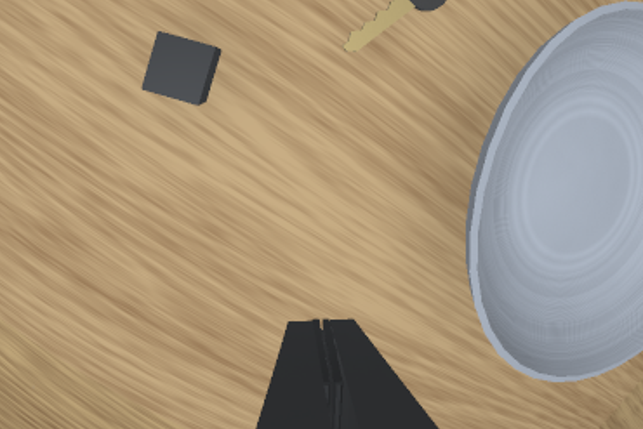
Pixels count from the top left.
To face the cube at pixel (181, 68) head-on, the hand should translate 4.4 centimeters left and 7.6 centimeters up.
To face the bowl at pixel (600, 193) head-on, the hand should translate 14.7 centimeters right and 2.5 centimeters up.
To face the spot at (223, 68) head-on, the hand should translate 3.2 centimeters left and 7.6 centimeters up.
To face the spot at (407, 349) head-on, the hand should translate 5.1 centimeters right and 5.3 centimeters down.
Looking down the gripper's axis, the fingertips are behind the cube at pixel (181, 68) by 4.3 centimeters.
